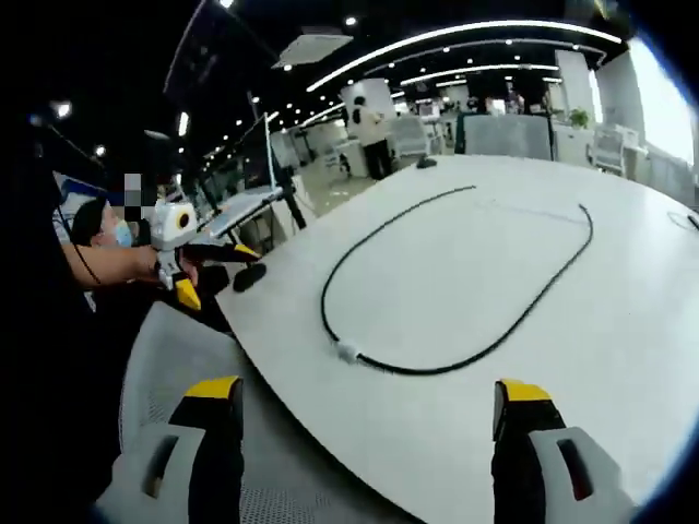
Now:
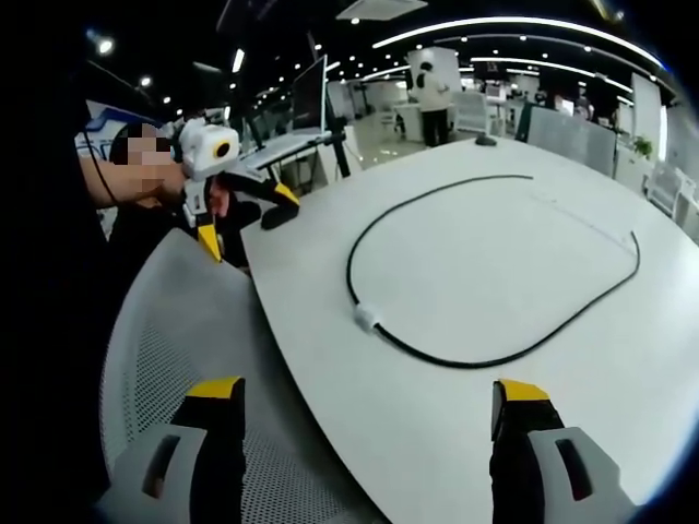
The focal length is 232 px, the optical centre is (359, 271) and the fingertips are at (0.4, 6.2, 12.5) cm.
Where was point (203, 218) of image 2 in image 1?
[179, 276]
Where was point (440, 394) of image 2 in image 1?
[425, 401]
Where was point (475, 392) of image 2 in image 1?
[459, 391]
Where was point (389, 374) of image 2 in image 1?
[375, 393]
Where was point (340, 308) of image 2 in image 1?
[322, 348]
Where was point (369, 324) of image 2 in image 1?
[352, 356]
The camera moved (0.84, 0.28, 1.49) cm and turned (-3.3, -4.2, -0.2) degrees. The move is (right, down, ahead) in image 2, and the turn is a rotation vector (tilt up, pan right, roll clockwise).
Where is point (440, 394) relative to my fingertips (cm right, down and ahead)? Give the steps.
Same point in image 1: (425, 401)
Lens distortion: too large to triangulate
Depth by eye ≈ 18.3 cm
Right of the camera ≈ 7.5 cm
Down from the camera ≈ 11.4 cm
Offset = (right, down, depth) − fingertips = (7.5, 11.4, 18.3) − (0.4, 6.2, 12.5) = (7.1, 5.2, 5.8) cm
Would the fingertips close on that exact spot? no
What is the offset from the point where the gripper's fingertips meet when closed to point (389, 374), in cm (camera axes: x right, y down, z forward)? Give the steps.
Same point in image 1: (375, 393)
Lens distortion: small
Corrected for the turn = (375, 393) rotated by (3.3, 4.2, 0.2) degrees = (391, 377)
Shift in y = 377 − 374 = 3 px, too small to triangulate
Depth by eye ≈ 21.1 cm
Right of the camera ≈ 2.9 cm
Down from the camera ≈ 10.2 cm
Offset = (right, down, depth) − fingertips = (2.9, 10.2, 21.1) − (0.4, 6.2, 12.5) = (2.5, 4.0, 8.6) cm
Would the fingertips close on that exact spot? no
